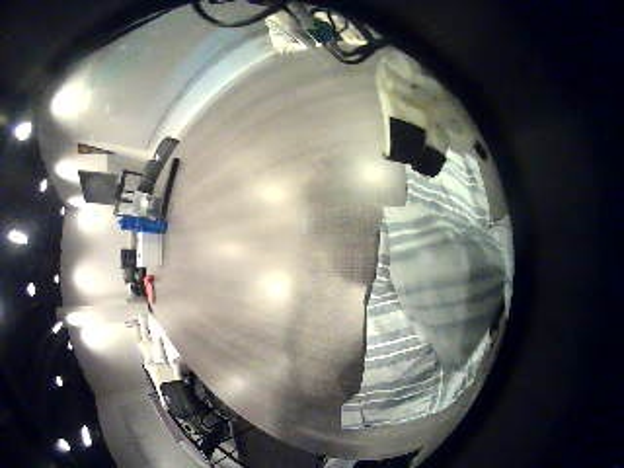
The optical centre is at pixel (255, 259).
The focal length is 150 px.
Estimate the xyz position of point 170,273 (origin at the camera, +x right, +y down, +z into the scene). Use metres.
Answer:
(-0.348, 0.060, 0.555)

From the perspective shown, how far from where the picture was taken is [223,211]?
0.329m

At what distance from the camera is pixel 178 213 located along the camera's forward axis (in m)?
0.519

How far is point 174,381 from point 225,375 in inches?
44.49

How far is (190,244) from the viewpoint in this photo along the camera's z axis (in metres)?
0.436

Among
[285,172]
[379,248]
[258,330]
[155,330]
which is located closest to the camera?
[379,248]

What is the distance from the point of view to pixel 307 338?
0.636 feet

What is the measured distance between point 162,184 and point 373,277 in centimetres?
94.4

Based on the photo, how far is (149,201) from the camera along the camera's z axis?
58.9cm

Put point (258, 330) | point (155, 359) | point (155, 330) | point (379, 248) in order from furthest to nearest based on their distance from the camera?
point (155, 330)
point (155, 359)
point (258, 330)
point (379, 248)

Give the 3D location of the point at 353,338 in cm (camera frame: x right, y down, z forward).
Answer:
(12.9, 10.3, 15.1)

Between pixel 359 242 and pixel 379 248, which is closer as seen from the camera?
pixel 379 248

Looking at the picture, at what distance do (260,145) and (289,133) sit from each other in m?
0.071

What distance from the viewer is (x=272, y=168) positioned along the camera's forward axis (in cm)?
24.3

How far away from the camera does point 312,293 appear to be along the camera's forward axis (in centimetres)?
19.3

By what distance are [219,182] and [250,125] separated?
0.171 m

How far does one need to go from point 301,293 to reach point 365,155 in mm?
222

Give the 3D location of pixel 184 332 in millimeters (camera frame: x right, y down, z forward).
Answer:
(-260, 271, 474)

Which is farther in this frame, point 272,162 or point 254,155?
point 254,155

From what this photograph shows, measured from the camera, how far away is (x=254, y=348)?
0.258 meters

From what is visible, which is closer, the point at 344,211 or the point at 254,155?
the point at 344,211

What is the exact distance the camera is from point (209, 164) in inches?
15.40

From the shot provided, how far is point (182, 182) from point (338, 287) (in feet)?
2.126
